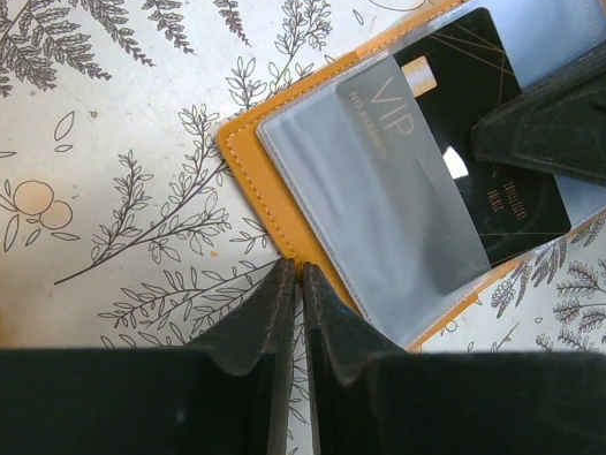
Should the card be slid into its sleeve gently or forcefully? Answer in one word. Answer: Gently
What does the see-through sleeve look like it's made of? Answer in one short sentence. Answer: It looks like it's made of clear, flexible plastic.
distance camera the spot at (x=377, y=70) Answer: Approx. 0.149 m.
Between the spot at (x=98, y=379) and the spot at (x=260, y=154), which is further from where the shot was taken? Answer: The spot at (x=260, y=154).
Find the distance between the spot at (x=107, y=217) and the camera. Answer: Approx. 0.133 m.
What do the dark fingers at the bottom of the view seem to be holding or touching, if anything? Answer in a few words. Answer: The card holder's stitched edge
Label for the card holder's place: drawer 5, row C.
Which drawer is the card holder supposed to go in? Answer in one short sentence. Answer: It should go in drawer 5.
The thin black plastic credit card at (x=468, y=65) — depth? Answer: Approx. 0.151 m.
